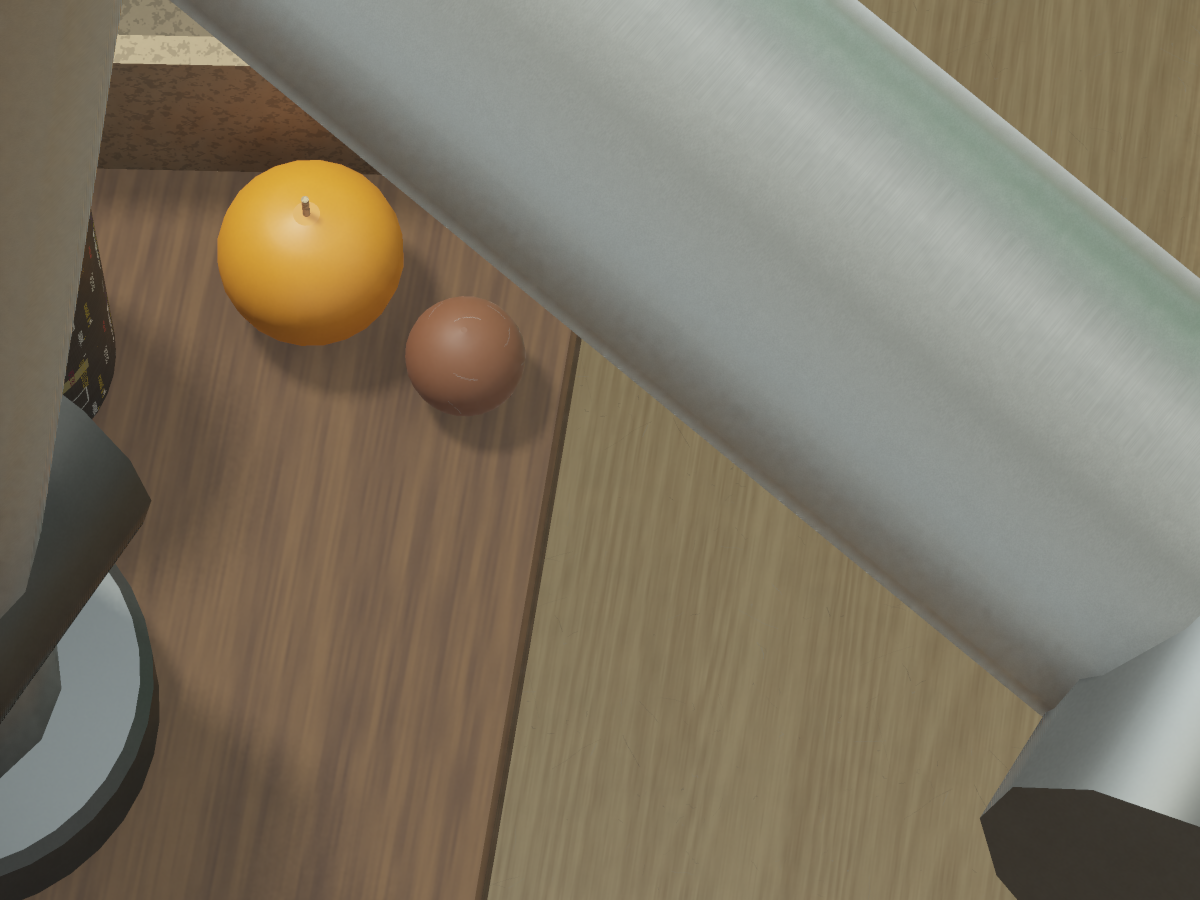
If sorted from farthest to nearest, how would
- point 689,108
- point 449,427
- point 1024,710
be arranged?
point 1024,710 → point 449,427 → point 689,108

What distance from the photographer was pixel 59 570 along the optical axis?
1547mm

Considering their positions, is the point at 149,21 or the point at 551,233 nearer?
the point at 551,233

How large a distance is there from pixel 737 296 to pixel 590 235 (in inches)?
1.17

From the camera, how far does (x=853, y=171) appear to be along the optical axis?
93.8 cm

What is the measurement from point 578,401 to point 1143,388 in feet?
4.82

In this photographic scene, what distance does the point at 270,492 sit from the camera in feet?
5.64

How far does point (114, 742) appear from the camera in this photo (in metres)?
1.64

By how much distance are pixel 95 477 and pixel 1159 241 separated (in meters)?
0.98

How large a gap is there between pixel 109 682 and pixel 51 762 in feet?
0.11

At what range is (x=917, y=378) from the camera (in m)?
0.93

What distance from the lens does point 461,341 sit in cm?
169.7

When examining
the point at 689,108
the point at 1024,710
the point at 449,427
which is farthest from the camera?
the point at 1024,710

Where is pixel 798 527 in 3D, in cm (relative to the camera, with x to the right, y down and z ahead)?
(9.1, 3.5, 237.4)

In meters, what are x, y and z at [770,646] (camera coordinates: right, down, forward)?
(0.077, 0.089, 2.349)

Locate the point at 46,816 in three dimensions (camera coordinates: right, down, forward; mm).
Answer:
(-174, 115, 1633)

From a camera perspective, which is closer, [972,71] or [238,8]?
[238,8]

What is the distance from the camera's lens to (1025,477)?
933 millimetres

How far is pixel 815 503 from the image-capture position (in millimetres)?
958

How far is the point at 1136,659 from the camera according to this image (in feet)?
3.07

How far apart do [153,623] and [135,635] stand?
40 mm

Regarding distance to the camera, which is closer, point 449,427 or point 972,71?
point 449,427

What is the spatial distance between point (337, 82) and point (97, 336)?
0.74 m
